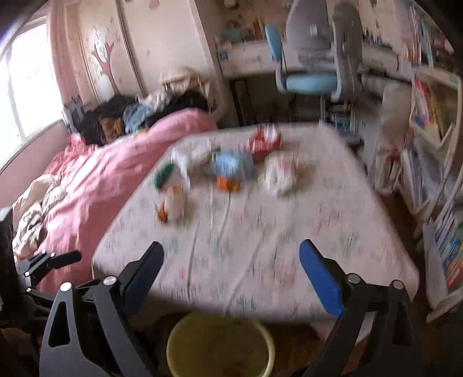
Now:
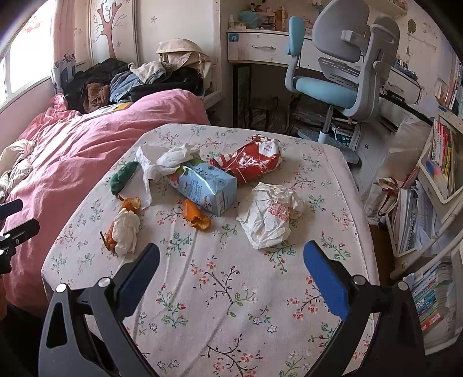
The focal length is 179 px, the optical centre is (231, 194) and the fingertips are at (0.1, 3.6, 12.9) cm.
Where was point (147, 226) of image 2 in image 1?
[191, 200]
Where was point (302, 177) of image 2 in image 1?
[302, 149]
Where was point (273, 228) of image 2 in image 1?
[284, 179]
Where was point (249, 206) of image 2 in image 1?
[265, 171]
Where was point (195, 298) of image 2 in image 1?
[236, 234]
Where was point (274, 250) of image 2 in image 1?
[289, 194]
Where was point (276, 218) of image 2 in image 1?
[284, 172]
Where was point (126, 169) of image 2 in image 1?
[166, 168]
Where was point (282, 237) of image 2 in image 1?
[291, 183]
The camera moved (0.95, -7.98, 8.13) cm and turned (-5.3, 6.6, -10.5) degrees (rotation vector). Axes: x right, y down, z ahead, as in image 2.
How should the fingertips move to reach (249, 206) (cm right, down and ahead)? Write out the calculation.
Match in image 1: (265, 171)
Lens distortion: small
Without the rotation = (265, 171) rotated by (5.3, -6.6, 10.5) degrees = (250, 159)
Disparity in y = 159 - 206 = -47 px
Pixels from centre = 159 - 194 = -35 px
Depth = (focal length * move down - pixels from centre * move ahead) / disparity = (179 * (-7.98) - (-35) * 8.13) / (-47) = (-1428.42 - (-284.55)) / (-47) = -1143.87 / (-47) = 24.3 cm
Right of the camera = (x - centre x) * depth / focal length = (249 - 231) * 24.3 / 179 = 2.4 cm
Down from the camera = (y - centre y) * depth / focal length = (206 - 194) * 24.3 / 179 = 1.6 cm
From the fingertips = (right, down, depth) - fingertips = (2.4, 1.6, 24.3) - (0.1, 3.6, 12.9) = (2.3, -2.0, 11.4) cm
Between the fingers? no
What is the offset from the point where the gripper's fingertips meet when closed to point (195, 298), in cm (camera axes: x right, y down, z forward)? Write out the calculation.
Match in image 1: (236, 234)
Lens distortion: too large to triangulate
Estimated depth ≈ 16.3 cm
Right of the camera ≈ -3.9 cm
Down from the camera ≈ 10.9 cm
From the fingertips = (right, down, depth) - fingertips = (-3.9, 10.9, 16.3) - (0.1, 3.6, 12.9) = (-4.0, 7.3, 3.4) cm
Between the fingers? no
